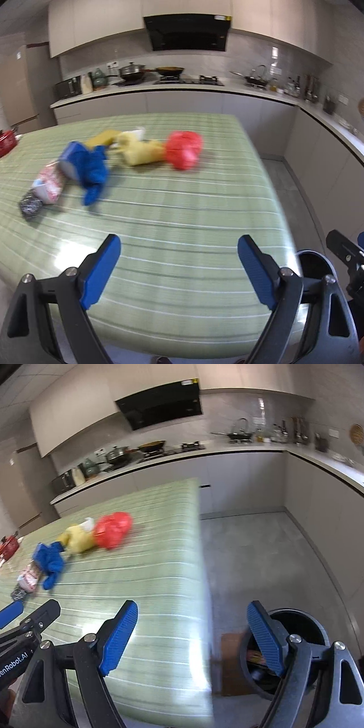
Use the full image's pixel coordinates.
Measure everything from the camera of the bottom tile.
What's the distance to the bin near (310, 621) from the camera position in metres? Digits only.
0.31

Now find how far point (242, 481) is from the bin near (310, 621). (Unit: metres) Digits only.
1.58

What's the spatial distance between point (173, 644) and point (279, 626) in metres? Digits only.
0.15

